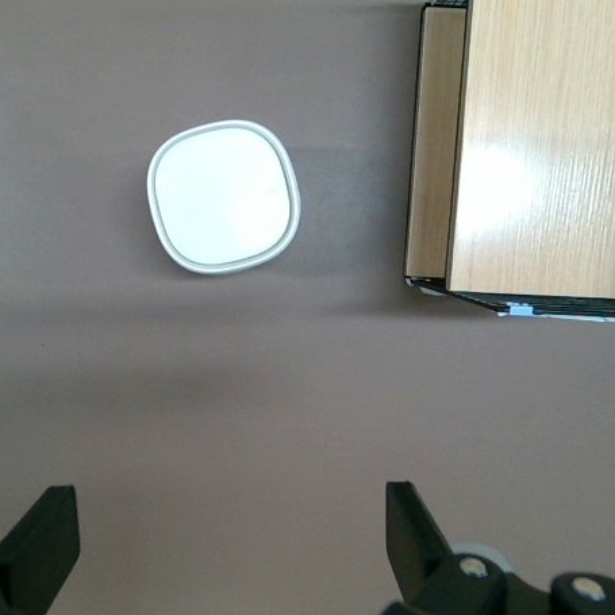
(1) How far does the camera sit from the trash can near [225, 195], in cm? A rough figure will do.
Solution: The depth is 46 centimeters.
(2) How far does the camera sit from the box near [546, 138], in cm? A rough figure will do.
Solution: The depth is 42 centimeters.
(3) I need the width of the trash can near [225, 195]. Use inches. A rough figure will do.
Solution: 5 inches wide.
